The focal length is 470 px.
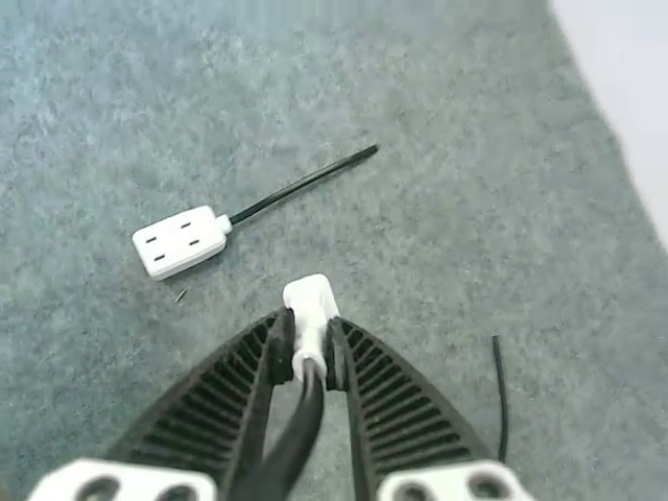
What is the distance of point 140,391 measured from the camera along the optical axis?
10.85 inches

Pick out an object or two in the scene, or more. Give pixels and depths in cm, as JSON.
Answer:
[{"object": "plug", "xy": [311, 299], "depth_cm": 15.2}, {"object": "outlet socket", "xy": [180, 241], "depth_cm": 28.5}]

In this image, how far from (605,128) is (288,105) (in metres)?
0.289

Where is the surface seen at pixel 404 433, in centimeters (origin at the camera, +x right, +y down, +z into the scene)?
(1.1, 3.4, 8.8)

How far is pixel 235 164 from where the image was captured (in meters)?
0.329

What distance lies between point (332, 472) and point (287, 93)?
0.265 m

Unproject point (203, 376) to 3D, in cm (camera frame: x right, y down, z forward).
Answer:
(-2.9, 2.6, 9.8)

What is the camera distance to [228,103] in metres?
0.340

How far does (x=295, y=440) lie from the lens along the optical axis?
9.8cm

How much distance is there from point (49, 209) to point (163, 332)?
0.103 m

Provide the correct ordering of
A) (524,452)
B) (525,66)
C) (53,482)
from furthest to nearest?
(525,66)
(524,452)
(53,482)

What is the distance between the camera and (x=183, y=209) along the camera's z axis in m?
0.311

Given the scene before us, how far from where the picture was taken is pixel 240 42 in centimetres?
35.7

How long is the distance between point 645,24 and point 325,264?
323 mm

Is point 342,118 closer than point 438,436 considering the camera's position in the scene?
No

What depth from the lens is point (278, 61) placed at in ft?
1.183

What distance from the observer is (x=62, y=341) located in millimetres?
272
